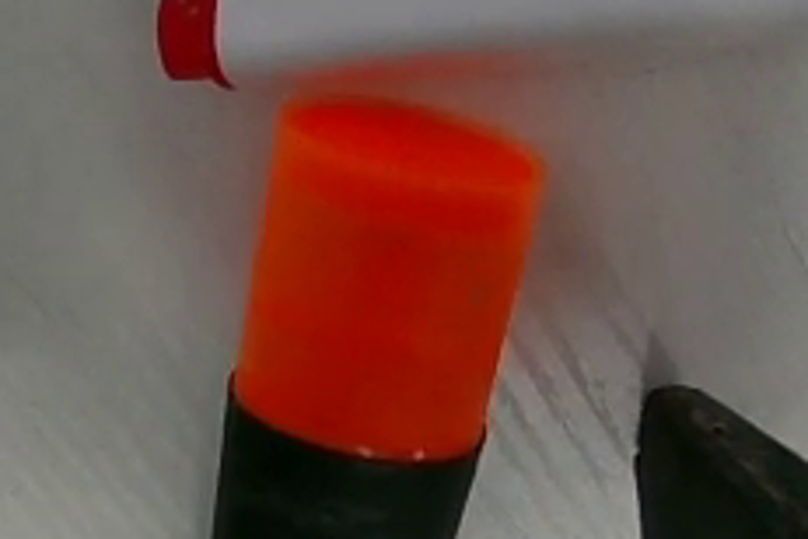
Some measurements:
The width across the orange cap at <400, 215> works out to 2.6 centimeters.
